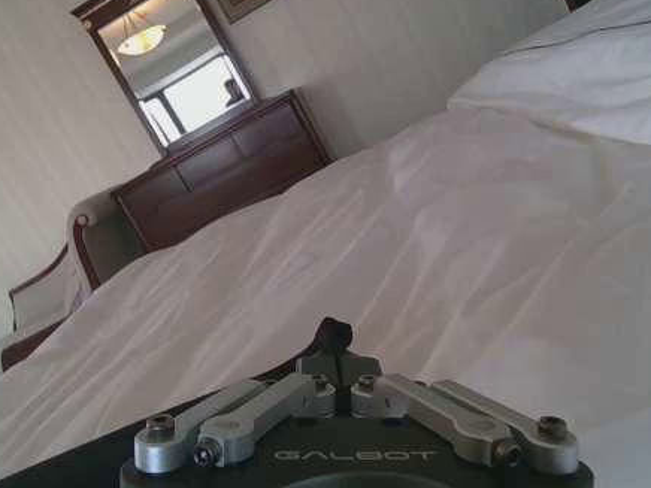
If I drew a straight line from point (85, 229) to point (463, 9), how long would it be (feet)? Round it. 8
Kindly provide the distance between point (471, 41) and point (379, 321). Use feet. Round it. 10
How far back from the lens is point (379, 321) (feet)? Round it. 2
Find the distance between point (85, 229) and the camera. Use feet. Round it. 10
